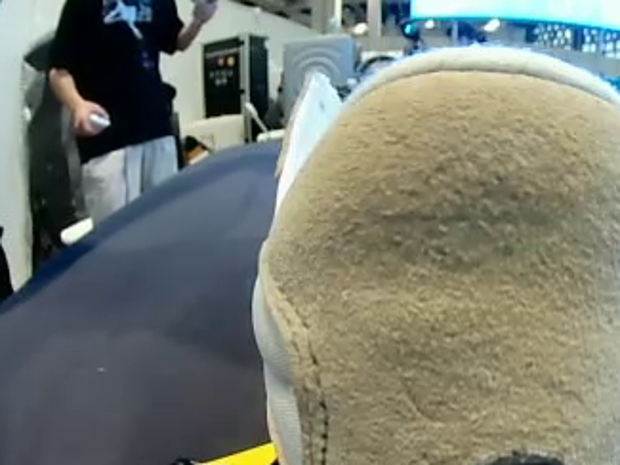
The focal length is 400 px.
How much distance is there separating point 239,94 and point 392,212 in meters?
5.28

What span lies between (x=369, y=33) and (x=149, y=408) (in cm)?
597.4

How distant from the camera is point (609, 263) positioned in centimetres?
4.7

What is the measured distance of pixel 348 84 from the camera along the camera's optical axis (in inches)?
114.19

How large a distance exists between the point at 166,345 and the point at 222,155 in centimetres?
64.0

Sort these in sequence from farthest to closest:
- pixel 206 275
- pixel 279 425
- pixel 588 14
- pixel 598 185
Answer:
pixel 588 14 → pixel 206 275 → pixel 279 425 → pixel 598 185

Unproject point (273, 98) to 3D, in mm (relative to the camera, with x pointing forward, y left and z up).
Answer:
(4875, 541, 1666)

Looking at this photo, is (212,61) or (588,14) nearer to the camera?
(588,14)

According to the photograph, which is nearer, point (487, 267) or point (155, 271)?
point (487, 267)

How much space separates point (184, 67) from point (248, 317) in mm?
5128

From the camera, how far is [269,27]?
555.3 cm

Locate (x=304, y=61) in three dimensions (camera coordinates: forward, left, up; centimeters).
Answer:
(306.9, 13.4, 136.6)

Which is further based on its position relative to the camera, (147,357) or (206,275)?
(206,275)

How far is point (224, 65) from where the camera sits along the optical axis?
16.047 ft

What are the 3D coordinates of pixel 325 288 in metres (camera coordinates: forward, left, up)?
(0.060, -0.002, -0.008)

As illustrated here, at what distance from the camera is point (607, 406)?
0.05 m

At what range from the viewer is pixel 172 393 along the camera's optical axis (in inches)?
6.77

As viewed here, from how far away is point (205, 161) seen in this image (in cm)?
76.1

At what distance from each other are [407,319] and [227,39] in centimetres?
547.7

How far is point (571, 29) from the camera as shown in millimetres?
1246

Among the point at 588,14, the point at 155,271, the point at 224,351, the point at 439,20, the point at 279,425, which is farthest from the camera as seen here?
the point at 439,20

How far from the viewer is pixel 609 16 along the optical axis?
1.10 meters

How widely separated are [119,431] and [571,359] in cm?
17.9
